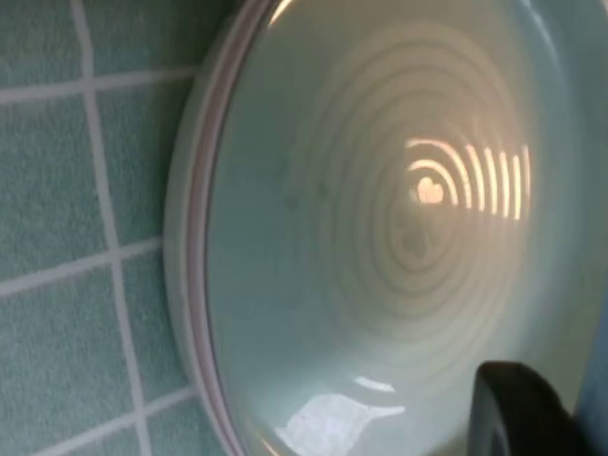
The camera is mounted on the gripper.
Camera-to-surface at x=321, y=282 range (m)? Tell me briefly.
The camera is 0.26 m from the surface at x=321, y=282.
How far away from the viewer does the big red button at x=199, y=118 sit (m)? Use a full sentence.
I'd need a view that shows the big red button, and this one doesn't.
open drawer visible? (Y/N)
N
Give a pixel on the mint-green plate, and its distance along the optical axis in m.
x=404, y=195, 0.29 m
